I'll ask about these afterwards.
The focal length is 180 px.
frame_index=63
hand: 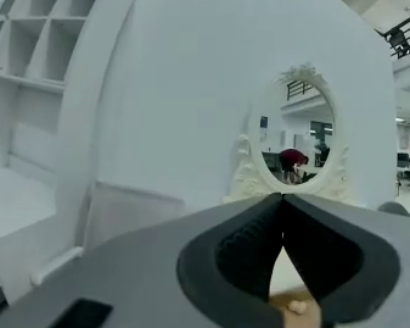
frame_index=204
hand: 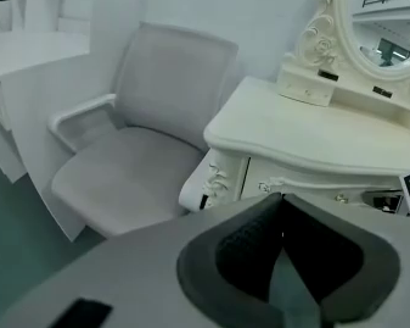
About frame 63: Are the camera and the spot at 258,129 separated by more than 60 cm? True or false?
true
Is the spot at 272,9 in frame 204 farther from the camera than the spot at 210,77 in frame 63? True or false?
false
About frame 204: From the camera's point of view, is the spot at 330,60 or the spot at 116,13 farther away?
spot at 116,13
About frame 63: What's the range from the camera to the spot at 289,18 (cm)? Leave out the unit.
77.0
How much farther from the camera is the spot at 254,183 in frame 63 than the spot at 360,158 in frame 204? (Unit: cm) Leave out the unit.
58.9
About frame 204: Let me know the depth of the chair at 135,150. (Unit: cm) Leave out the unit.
78.7
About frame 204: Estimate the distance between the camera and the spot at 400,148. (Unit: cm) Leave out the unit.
30.6
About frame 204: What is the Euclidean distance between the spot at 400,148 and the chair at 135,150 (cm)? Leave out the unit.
91.2
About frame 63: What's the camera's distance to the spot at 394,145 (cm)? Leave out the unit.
83.2
